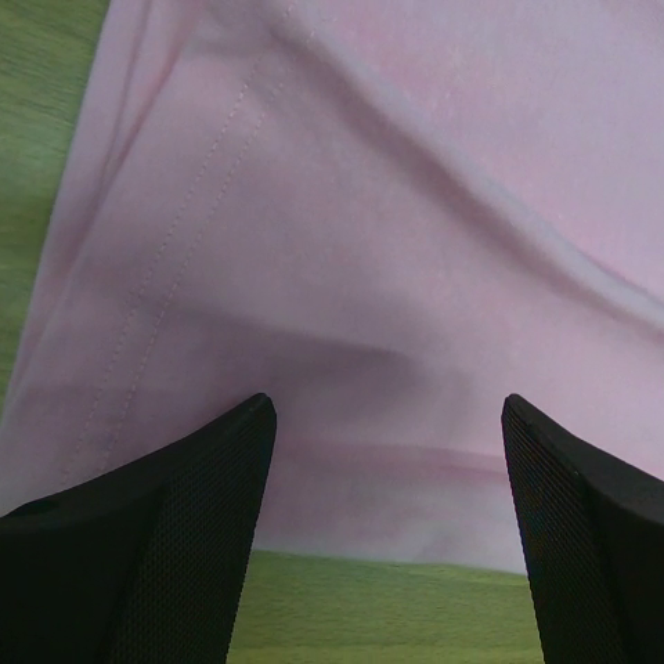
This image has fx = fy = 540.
Along the tool axis, the pink cloth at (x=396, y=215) sits beyond the tool tip by 5 centimeters.
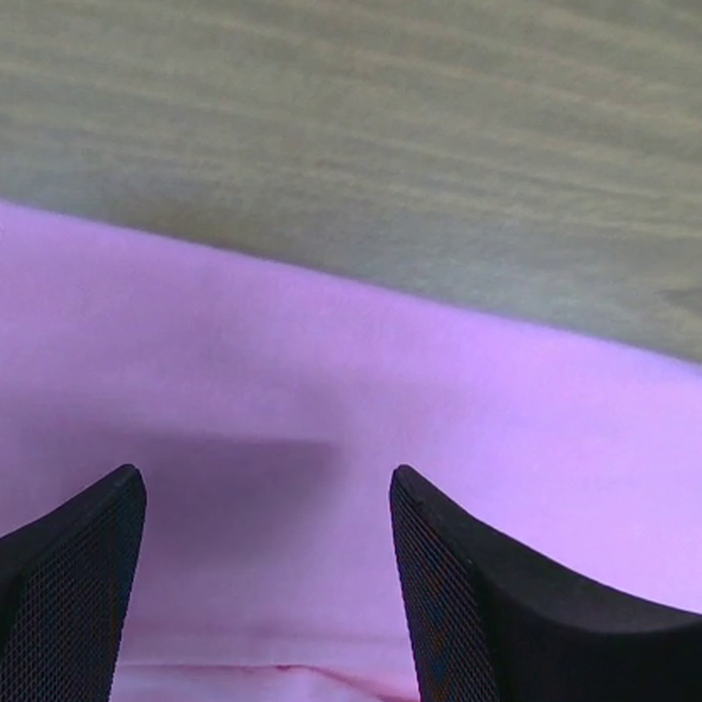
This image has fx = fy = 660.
Along the tool axis, the pink cloth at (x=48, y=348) sits beyond the tool tip by 2 centimeters.
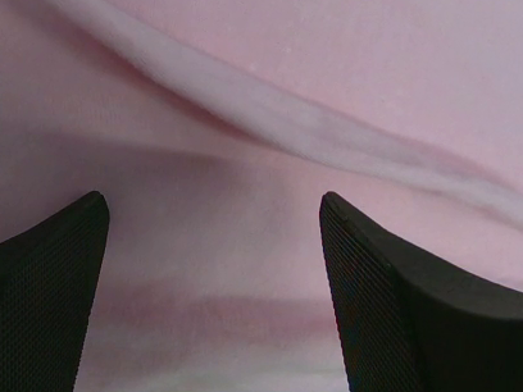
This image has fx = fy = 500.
Along the tool axis, the pink cloth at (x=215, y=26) sits beyond the tool tip by 5 centimeters.
